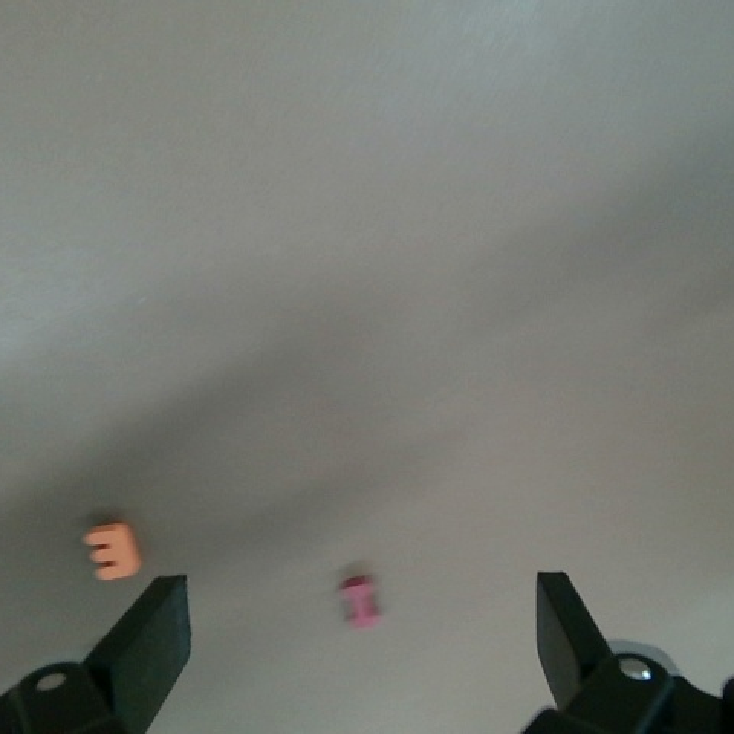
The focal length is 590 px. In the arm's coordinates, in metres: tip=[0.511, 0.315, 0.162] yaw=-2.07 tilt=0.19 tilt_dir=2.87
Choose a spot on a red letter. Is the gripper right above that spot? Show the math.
Red letter: pixel (358, 600)
Going straight down, the gripper lands at: (364, 388)
Offset right in the image: about -0.007 m
Offset up in the image: about -0.133 m
Image right, in the arm's axes = (cos(yaw), sin(yaw)) = (cos(-2.07), sin(-2.07)) = (-0.479, -0.878)
Image up, in the arm's axes = (-sin(yaw), cos(yaw)) = (0.878, -0.479)
Move = offset right * image right + offset up * image up = -0.007 * (-0.479, -0.878) + (-0.133) * (0.878, -0.479) = (-0.113, 0.070) m
Target = tip + move = (0.511, 0.315) + (-0.113, 0.070) = (0.398, 0.385) m
Length of the move = sqrt((-0.113)^2 + 0.070^2) = 0.133 m
Lined up (within 0.02 m)? 0.133 >= 0.02, so no
